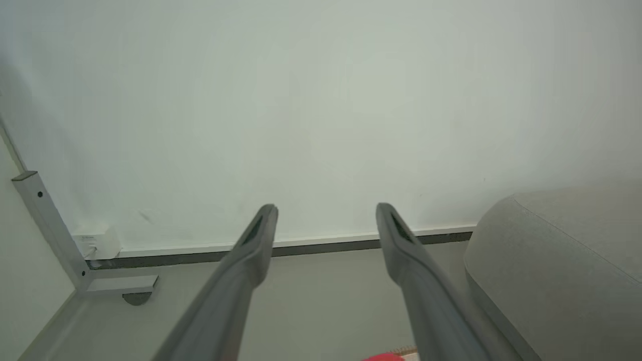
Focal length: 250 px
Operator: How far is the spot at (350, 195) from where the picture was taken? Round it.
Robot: The depth is 76 cm.
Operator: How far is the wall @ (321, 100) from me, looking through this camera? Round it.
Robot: The wall @ (321, 100) sits about 61 cm away.
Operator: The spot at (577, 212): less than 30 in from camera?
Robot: Yes
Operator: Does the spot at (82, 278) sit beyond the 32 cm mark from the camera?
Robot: Yes
